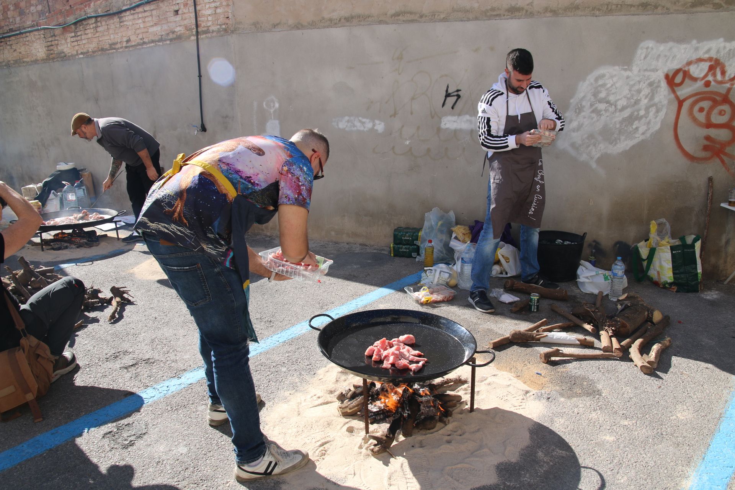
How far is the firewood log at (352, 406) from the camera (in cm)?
307.0
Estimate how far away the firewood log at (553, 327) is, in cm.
423.4
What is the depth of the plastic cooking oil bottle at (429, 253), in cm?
604.7
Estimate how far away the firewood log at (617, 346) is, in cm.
378.1
